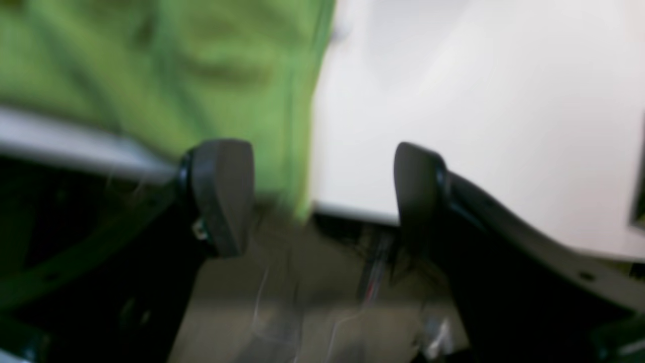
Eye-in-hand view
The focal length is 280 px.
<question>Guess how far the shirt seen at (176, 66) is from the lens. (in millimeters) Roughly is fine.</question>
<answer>148 millimeters</answer>
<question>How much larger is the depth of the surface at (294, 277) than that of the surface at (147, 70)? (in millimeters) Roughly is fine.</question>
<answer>919 millimeters</answer>
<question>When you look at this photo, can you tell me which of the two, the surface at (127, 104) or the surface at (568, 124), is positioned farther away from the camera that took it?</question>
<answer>The surface at (568, 124)</answer>
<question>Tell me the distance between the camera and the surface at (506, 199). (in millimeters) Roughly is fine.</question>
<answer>290 millimeters</answer>
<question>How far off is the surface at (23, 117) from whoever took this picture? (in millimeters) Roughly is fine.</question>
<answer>128 millimeters</answer>
